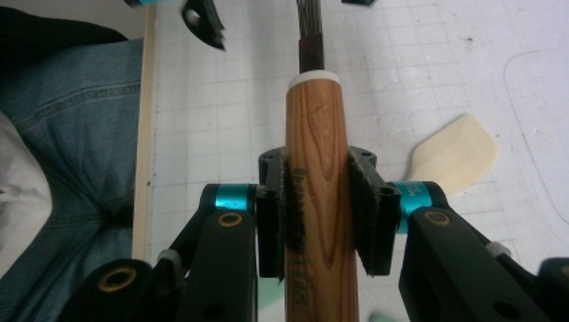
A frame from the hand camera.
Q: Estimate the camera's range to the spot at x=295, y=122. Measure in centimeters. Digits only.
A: 8.8
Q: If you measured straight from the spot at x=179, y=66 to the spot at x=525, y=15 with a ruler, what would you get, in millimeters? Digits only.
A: 291
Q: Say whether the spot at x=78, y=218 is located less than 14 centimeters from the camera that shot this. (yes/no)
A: No.
